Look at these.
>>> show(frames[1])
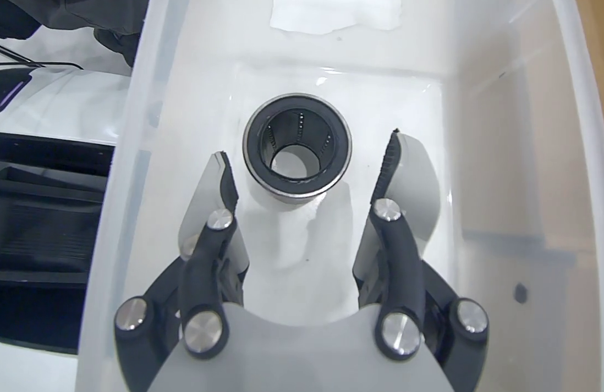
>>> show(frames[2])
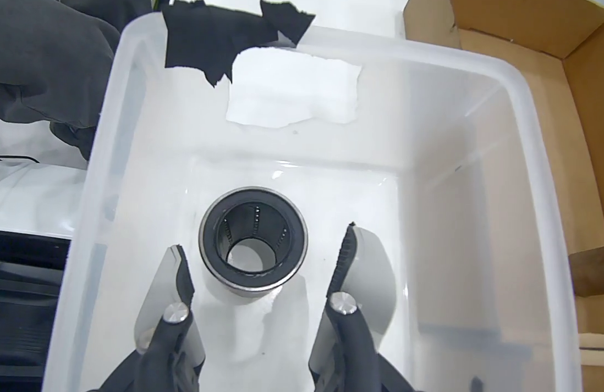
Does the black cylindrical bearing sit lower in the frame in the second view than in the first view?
yes

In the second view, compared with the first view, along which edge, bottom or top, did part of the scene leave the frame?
bottom

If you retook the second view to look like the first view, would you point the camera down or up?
down

